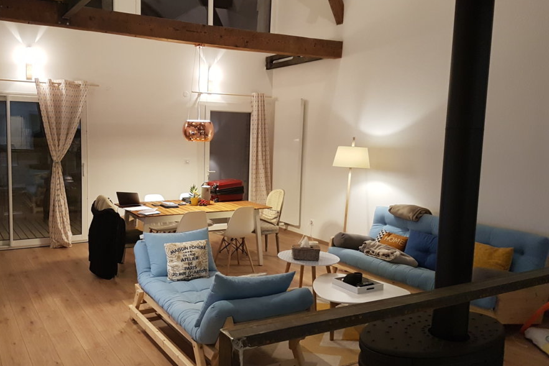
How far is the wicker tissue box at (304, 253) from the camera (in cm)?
467.8
